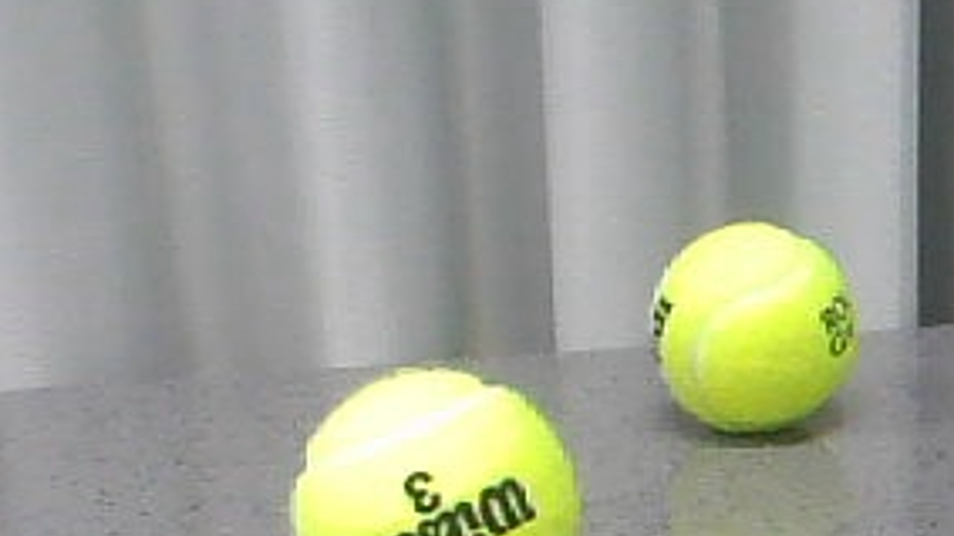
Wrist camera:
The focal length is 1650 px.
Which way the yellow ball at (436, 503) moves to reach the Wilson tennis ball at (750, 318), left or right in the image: right.
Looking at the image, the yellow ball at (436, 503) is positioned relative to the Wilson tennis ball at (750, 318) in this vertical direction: down.
